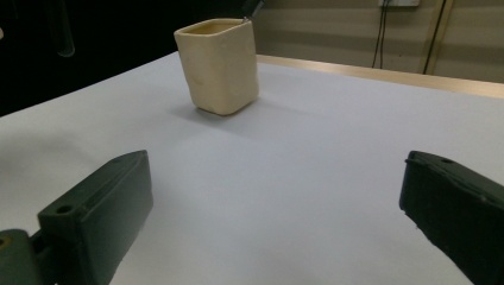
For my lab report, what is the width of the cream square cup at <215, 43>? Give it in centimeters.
9.5 centimeters

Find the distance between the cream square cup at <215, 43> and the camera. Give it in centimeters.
29.1 centimeters

